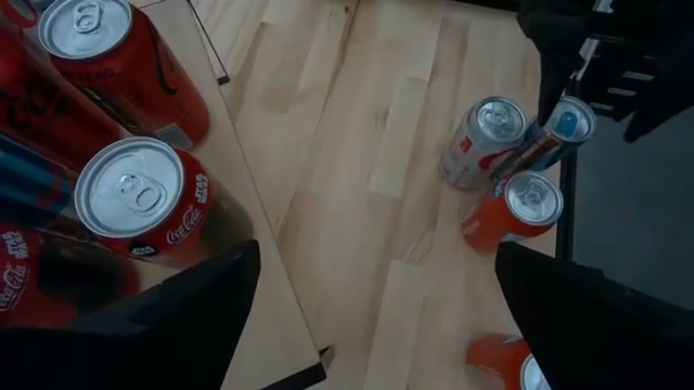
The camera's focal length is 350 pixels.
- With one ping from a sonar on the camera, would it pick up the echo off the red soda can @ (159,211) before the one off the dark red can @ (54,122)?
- yes
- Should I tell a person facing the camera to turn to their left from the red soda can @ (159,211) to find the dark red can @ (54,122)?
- no
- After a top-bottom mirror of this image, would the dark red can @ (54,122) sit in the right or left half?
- left
